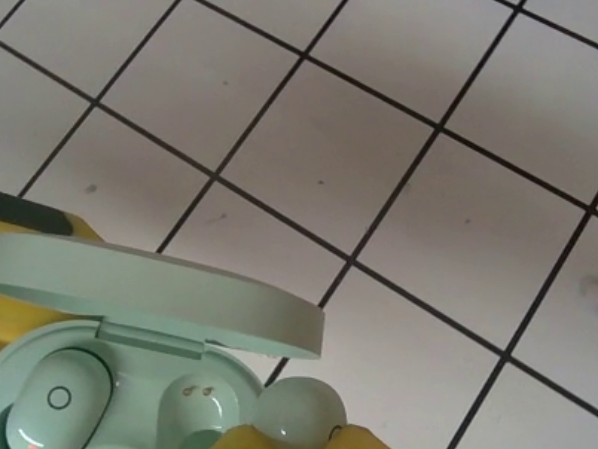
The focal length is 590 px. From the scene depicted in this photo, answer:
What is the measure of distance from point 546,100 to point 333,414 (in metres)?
0.329

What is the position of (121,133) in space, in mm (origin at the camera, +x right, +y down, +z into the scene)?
(-115, -59, 381)

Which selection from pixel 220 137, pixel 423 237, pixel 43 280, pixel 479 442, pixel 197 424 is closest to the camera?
pixel 43 280

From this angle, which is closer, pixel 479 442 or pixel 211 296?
pixel 211 296

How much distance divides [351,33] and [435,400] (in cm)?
23.6

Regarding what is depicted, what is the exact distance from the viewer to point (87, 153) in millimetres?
378

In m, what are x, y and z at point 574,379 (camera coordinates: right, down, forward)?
(0.148, 0.083, 0.313)

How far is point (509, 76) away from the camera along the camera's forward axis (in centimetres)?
37.3

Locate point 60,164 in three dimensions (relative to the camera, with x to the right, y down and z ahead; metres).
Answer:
(-0.154, -0.039, 0.377)

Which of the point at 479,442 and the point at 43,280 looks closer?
the point at 43,280

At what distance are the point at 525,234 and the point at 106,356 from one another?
0.285 metres

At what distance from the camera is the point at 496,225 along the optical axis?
1.125 ft

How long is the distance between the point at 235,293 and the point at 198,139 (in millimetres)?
302

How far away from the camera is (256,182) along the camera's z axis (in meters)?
0.363

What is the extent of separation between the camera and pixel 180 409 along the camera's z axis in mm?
114

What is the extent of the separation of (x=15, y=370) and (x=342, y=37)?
330mm

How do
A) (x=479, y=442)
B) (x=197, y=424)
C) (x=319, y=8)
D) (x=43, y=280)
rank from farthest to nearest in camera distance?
(x=319, y=8), (x=479, y=442), (x=197, y=424), (x=43, y=280)

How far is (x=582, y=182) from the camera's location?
13.67 inches

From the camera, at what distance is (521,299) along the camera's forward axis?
328mm

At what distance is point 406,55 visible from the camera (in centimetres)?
38.3

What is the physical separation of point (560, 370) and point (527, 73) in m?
0.182

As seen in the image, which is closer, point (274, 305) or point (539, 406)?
point (274, 305)

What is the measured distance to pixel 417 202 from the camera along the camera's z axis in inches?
13.82
